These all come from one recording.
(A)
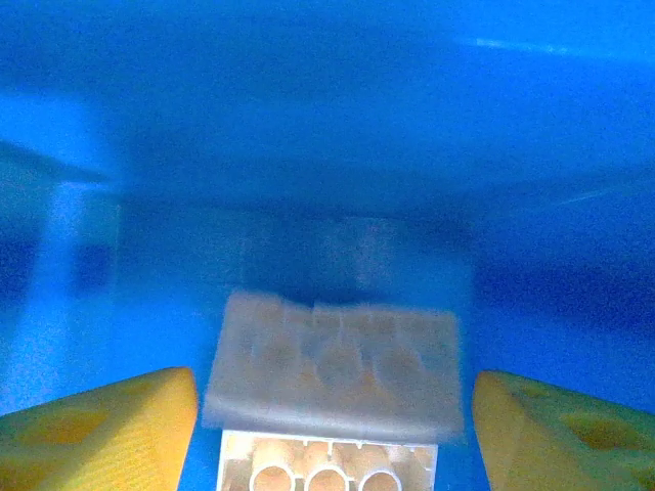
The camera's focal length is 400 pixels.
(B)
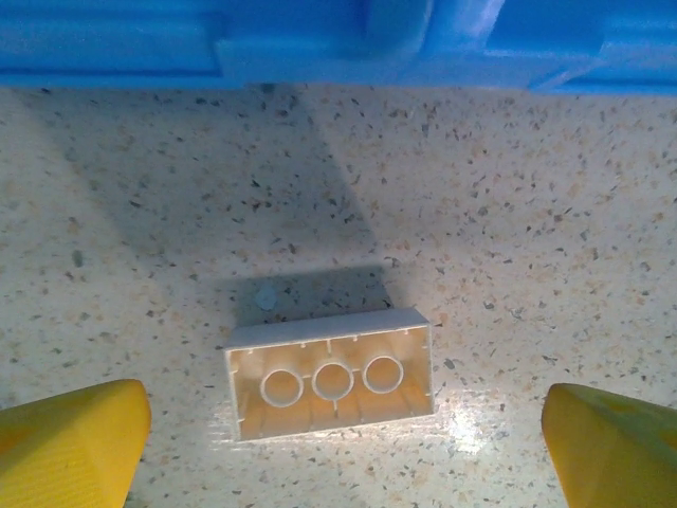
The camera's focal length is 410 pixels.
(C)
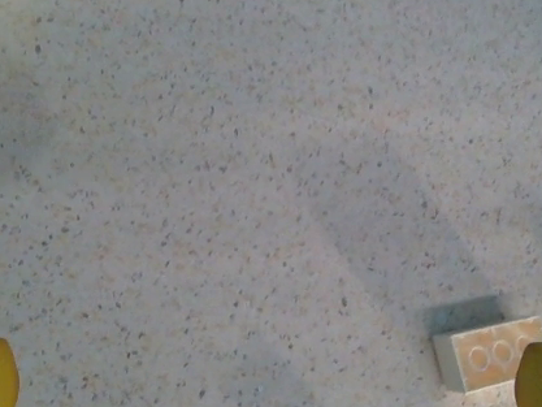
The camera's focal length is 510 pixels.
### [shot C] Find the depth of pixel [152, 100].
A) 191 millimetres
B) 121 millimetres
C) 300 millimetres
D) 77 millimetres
C)

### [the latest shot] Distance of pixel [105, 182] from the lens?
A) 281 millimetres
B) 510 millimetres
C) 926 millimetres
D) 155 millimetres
A)

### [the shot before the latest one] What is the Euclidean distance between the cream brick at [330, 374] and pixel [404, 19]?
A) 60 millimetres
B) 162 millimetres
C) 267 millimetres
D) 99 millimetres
D)

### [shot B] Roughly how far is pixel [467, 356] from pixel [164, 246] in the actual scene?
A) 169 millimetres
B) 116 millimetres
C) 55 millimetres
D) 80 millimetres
B)

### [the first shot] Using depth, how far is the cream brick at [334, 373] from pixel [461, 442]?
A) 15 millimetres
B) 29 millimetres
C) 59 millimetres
C)

